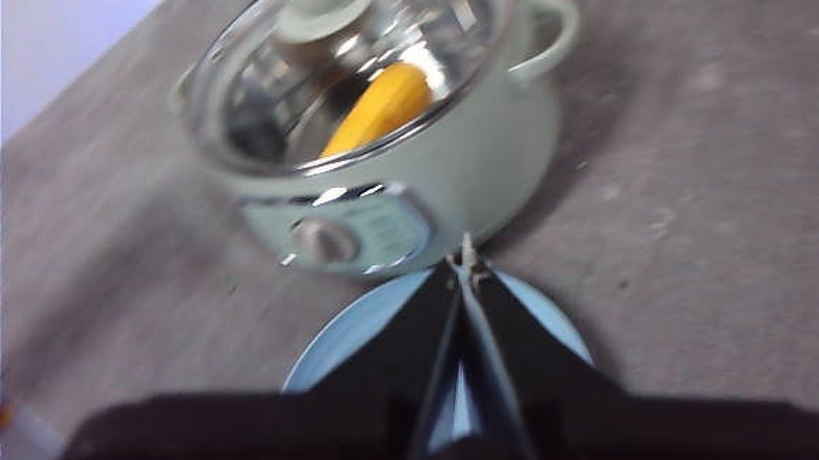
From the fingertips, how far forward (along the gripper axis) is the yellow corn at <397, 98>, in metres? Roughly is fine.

Something like 0.33 m.

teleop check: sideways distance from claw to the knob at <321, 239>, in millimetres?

It comes to 84 mm left.

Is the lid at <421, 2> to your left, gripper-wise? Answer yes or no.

Yes.

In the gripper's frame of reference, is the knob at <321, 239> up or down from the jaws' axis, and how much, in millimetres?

The up/down move of the end effector in its own frame that lines it up with the knob at <321, 239> is 116 mm down.

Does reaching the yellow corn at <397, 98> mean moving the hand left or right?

Easy: left.

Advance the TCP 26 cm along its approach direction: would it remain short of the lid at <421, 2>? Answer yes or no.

Yes.

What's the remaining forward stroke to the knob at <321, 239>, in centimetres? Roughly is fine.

22 cm forward.

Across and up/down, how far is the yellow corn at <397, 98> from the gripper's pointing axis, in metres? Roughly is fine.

It's 0.05 m left and 0.06 m down in the gripper's frame.

